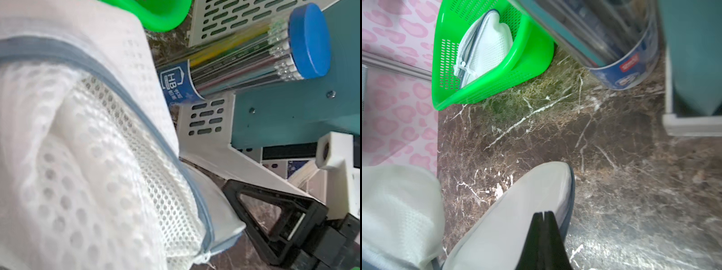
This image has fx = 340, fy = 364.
Does the spot at pixel x=284, y=105 fall at a range of less than 22 centimetres from the camera? True or false?
Answer:
false
Does the spot at pixel x=194, y=108 fall at a range of less than 100 centimetres from the camera? True or false?
Answer:
true
Does the spot at pixel x=204, y=131 fall at a range of less than 31 centimetres from the camera? True or false?
Answer:
false
Does the spot at pixel x=278, y=27 fall at a range of less than 20 centimetres from the camera? True or false?
Answer:
false
Does the spot at pixel x=301, y=96 fall at a range of less than 20 centimetres from the camera? True or false?
Answer:
false
Does the spot at pixel x=266, y=14 fall at a range of less than 100 centimetres from the camera? True or false?
Answer:
true
distance from camera to the spot at pixel x=200, y=7?
Answer:
55.5 centimetres
